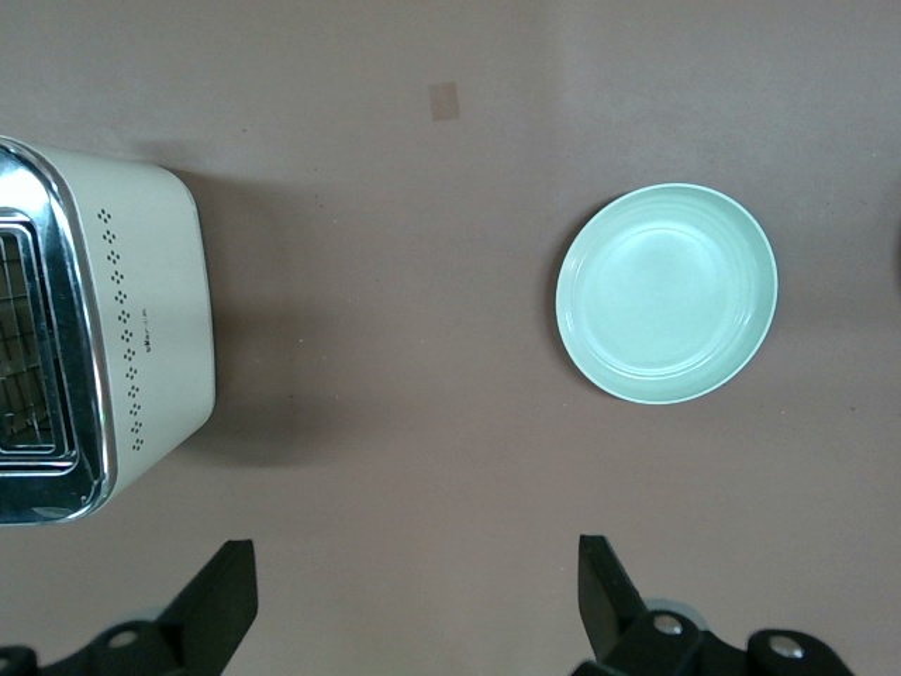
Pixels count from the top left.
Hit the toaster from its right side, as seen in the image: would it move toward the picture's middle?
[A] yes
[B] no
[B] no

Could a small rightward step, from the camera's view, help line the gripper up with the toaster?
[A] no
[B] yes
[A] no

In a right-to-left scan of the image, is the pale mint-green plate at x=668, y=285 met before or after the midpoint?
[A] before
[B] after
[A] before

